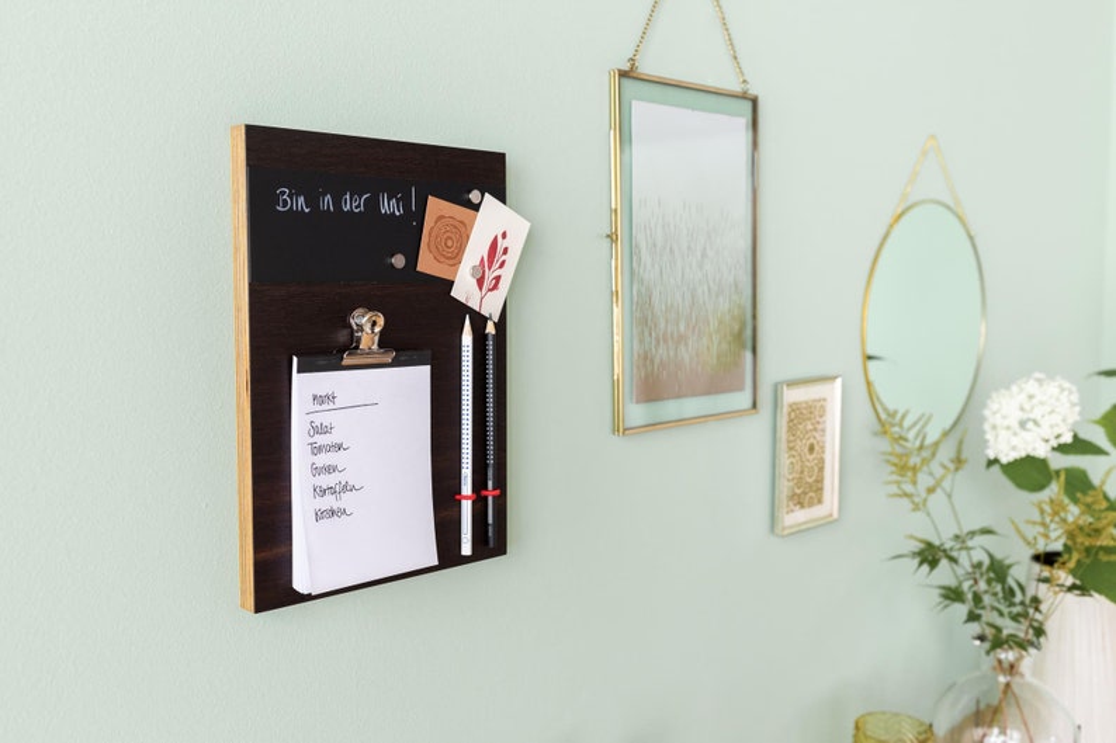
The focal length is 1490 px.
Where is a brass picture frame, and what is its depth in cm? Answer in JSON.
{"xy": [680, 253], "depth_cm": 127.3}
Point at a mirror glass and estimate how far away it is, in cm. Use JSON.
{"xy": [924, 315], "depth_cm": 161.2}
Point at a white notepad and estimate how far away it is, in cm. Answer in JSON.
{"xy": [359, 471], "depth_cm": 103.9}
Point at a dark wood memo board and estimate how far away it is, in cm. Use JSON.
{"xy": [308, 306], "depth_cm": 100.8}
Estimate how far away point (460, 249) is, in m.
1.088
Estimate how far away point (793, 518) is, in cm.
143.1
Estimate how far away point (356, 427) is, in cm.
103.6
